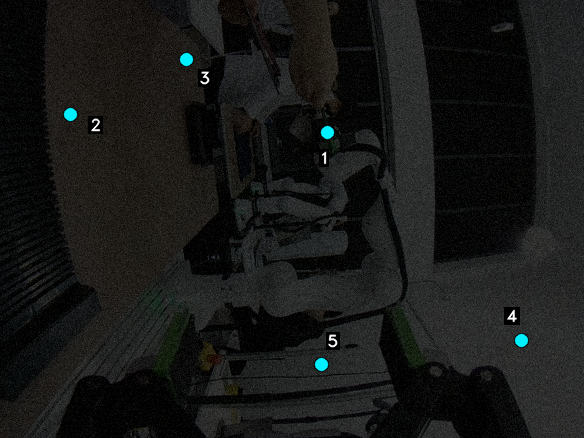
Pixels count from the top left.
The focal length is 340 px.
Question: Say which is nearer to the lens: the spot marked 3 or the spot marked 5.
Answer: the spot marked 3

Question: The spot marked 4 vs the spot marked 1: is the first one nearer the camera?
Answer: no

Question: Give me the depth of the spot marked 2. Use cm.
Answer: roughly 37 cm

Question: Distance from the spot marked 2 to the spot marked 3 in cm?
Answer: roughly 61 cm

